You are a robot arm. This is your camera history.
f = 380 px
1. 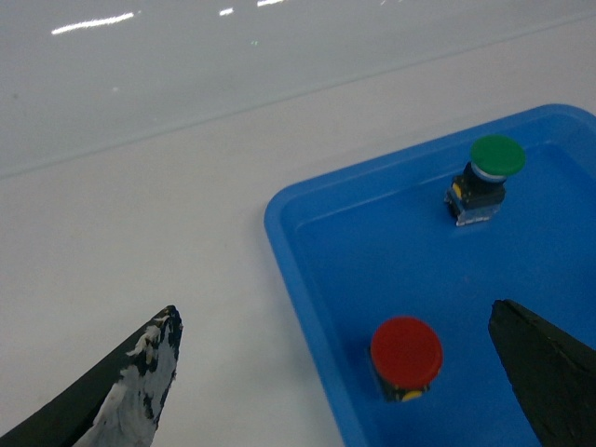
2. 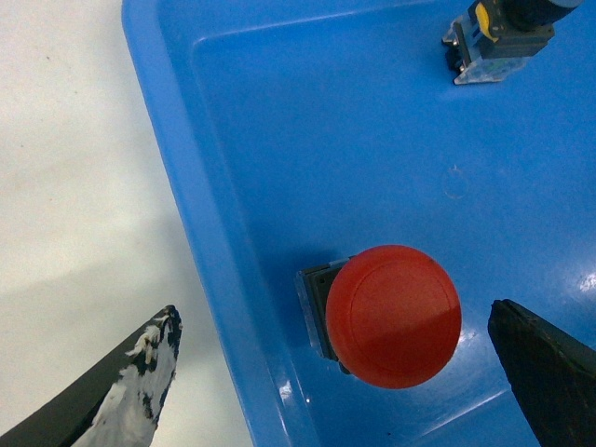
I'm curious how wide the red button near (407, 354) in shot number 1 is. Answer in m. Probably around 0.038 meters.
